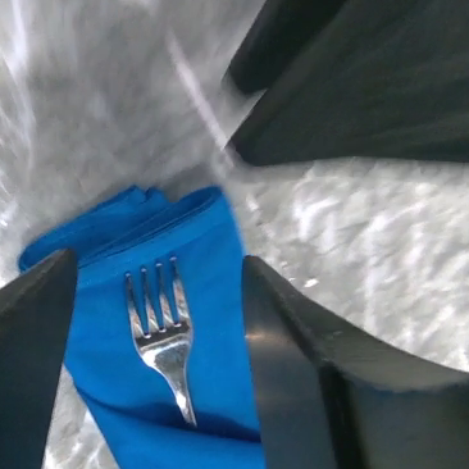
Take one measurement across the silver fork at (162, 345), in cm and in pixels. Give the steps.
Physical size ≈ 2.5 cm
Opposite edges: (137, 351), (192, 340)
Size in the image = √((192 − 137)² + (351 − 340)²) = 56 px
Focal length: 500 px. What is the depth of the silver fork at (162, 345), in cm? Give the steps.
Depth = focal length × physical size / size in the image = 500 × 2.5 / 56 = 22.3 cm
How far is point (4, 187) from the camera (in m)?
0.193
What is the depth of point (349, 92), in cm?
11.5
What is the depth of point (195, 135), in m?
0.211
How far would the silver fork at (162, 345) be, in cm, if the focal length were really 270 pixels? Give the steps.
Depth = focal length × physical size / size in the image = 270 × 2.5 / 56 = 12.1 cm
